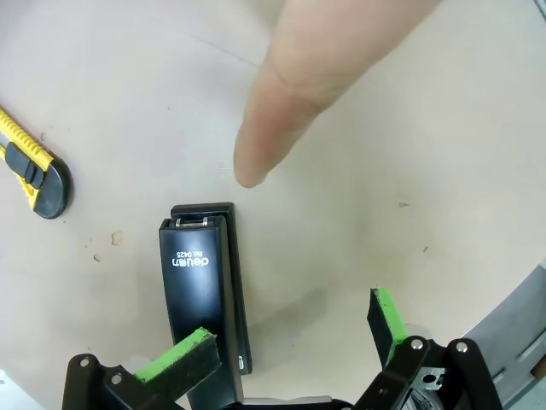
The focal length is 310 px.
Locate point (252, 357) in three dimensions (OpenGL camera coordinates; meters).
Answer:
(-0.014, -0.100, -0.195)

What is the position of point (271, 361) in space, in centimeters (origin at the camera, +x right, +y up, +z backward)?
(-0.1, -10.4, -19.6)

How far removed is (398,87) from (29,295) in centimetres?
29.0

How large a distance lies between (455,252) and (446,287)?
2.6cm

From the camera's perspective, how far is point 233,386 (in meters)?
0.143

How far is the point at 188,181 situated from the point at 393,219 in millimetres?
114

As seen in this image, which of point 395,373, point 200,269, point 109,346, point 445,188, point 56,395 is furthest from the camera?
point 56,395

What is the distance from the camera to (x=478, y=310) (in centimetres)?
18.9

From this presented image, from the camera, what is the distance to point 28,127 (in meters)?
0.143

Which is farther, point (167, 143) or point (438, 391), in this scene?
point (167, 143)

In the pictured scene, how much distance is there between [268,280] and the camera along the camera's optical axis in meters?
0.175

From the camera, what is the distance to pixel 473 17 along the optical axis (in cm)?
12.6

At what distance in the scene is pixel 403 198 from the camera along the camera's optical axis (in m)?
0.161

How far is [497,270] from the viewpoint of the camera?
0.178 m

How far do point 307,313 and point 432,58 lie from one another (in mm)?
166

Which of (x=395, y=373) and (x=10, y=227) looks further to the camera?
(x=10, y=227)

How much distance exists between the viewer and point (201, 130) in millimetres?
148

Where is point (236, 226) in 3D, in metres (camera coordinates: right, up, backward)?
(-0.019, -0.008, -0.164)

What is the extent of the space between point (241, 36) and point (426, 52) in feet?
0.322

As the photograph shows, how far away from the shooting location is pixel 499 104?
14.2cm

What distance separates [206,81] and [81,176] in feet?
0.296

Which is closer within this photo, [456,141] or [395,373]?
[395,373]

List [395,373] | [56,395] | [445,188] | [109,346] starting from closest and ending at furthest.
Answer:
[395,373]
[445,188]
[109,346]
[56,395]
